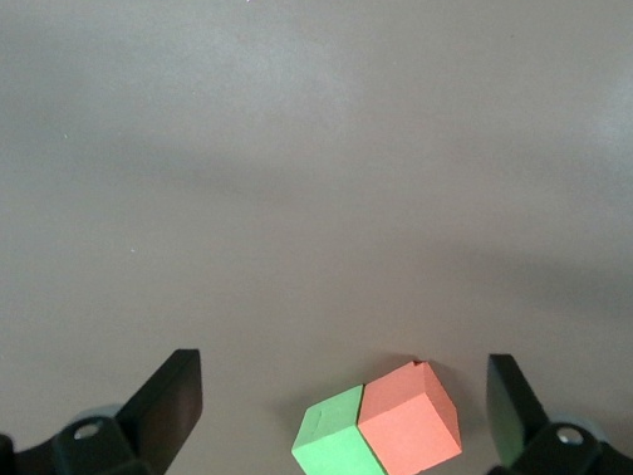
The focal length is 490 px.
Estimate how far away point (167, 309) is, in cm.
44.8
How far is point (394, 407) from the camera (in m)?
0.377
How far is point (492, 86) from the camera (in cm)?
38.4
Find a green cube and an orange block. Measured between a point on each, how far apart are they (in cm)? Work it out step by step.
Green cube: pixel (330, 450), depth ≈ 38.8 cm
Orange block: pixel (406, 419), depth ≈ 37.7 cm
Gap in the image plane ≈ 6.7 cm
Depth gap = 38.8 - 37.7 = 1.1 cm
Distance = sqrt(gap in the image plane^2 + depth gap^2) = sqrt(6.7^2 + 1.1^2) = 6.8 cm
